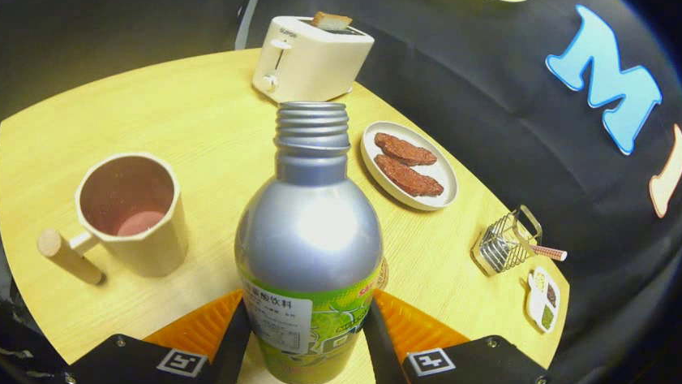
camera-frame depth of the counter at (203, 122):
375 millimeters
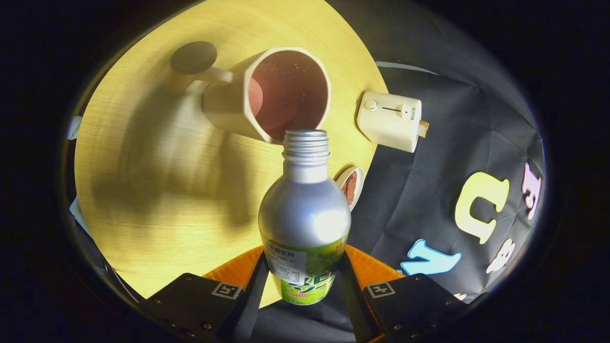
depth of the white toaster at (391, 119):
342 millimeters
